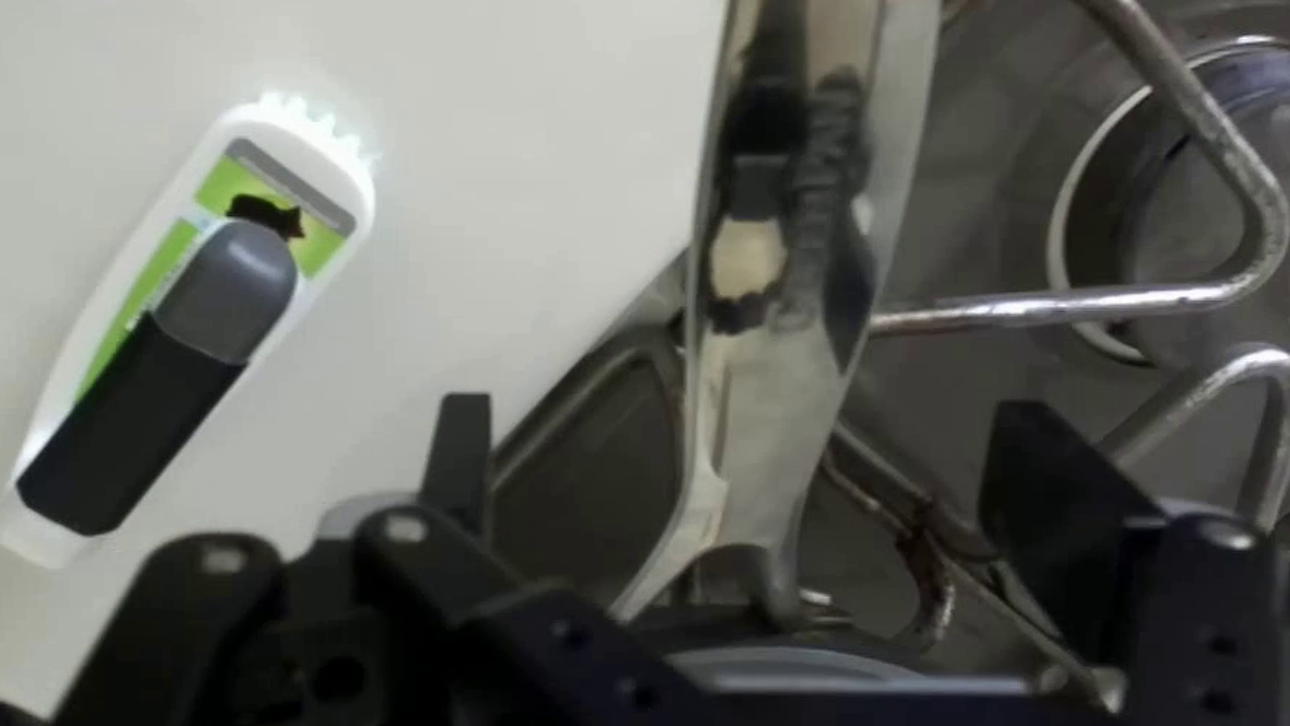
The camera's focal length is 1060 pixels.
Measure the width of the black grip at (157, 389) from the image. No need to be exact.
Approx. 2 cm
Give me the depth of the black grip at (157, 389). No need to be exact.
Approx. 19 cm
